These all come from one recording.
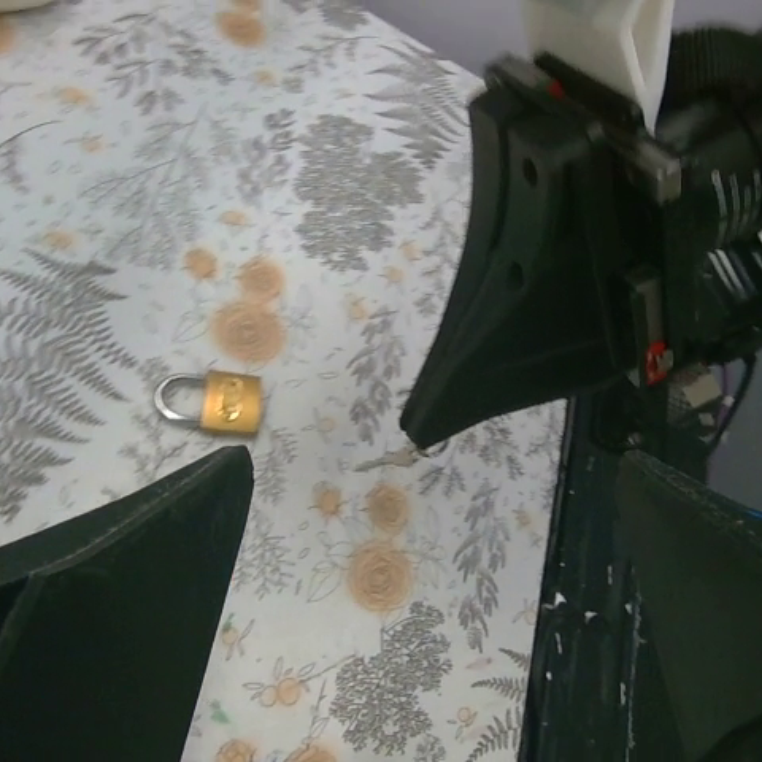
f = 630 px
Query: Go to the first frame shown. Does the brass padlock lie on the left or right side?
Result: left
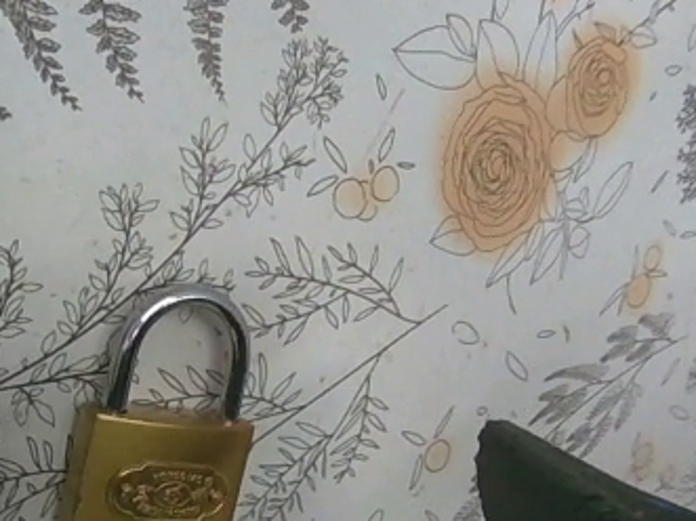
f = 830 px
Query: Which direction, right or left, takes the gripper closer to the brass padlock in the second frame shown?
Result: left
